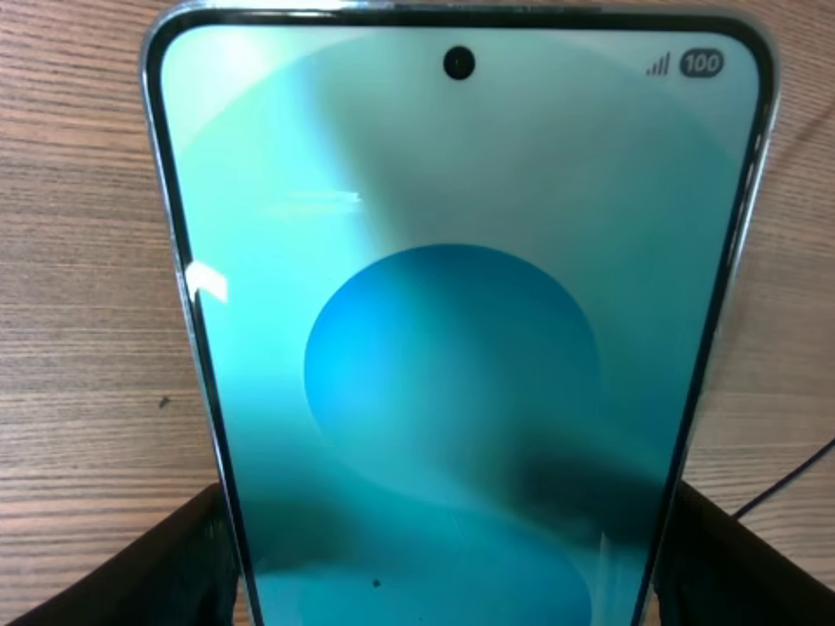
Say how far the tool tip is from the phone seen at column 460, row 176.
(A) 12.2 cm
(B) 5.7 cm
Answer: (B) 5.7 cm
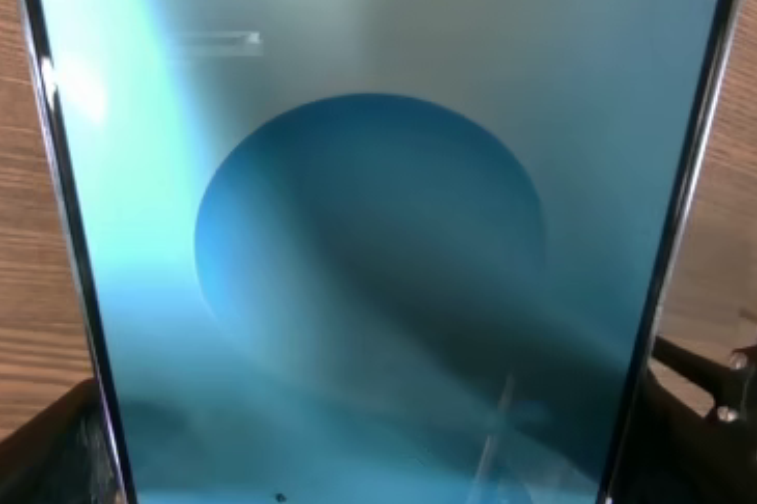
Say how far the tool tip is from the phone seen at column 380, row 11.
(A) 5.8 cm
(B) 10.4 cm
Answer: (A) 5.8 cm
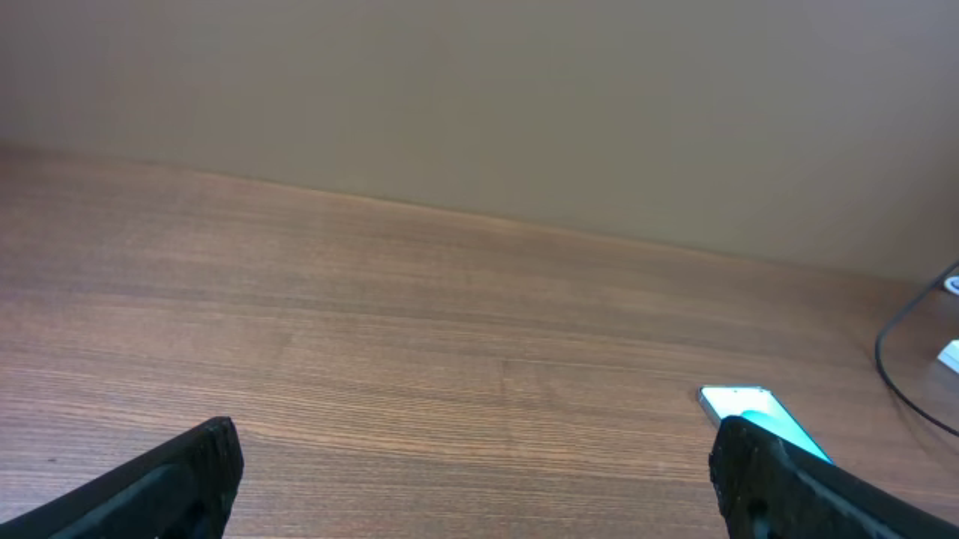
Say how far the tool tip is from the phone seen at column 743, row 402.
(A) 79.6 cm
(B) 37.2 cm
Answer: (B) 37.2 cm
